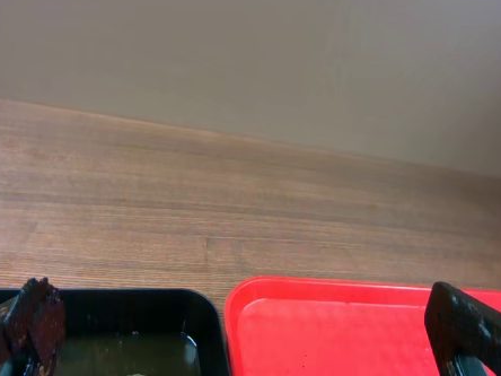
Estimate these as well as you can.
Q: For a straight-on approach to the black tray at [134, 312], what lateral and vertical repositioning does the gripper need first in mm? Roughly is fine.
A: left by 77 / down by 131
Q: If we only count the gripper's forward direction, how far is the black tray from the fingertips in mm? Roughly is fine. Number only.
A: 119
